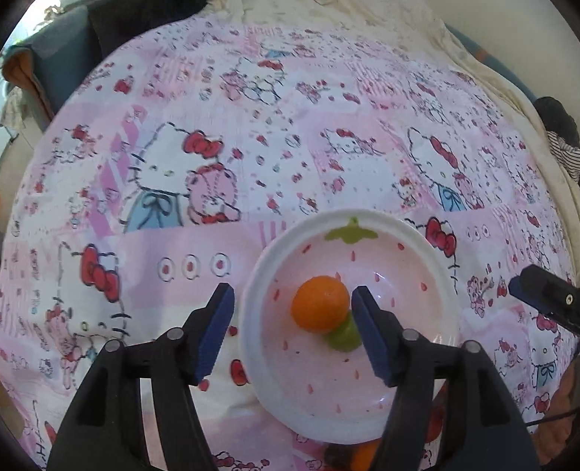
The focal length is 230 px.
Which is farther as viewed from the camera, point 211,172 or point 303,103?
point 303,103

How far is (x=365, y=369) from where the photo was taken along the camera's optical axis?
166 mm

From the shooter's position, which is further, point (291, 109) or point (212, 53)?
point (212, 53)

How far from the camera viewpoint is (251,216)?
0.592 ft

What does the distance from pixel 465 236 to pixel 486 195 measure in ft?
0.393

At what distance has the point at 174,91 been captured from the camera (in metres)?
0.226

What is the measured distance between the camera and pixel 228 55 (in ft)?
0.962

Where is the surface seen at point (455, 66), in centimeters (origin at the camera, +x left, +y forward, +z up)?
(-66.4, 54.4, 67.1)

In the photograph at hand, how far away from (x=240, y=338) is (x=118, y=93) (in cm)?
30.8

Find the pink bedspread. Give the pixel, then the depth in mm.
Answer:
[253,140], 222 mm

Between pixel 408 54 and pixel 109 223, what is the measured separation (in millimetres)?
887

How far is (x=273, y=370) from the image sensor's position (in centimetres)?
14.5

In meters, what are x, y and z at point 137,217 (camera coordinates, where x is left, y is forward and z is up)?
(0.123, 0.156, 0.014)

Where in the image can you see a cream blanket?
(365, 24)

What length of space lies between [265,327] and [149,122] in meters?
0.242

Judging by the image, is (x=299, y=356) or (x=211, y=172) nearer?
(x=299, y=356)

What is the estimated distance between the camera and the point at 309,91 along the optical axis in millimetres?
281

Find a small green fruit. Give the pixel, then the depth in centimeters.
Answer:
[345,335], 15.2 centimeters

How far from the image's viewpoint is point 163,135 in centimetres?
20.2

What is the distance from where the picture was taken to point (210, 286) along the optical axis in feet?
0.525
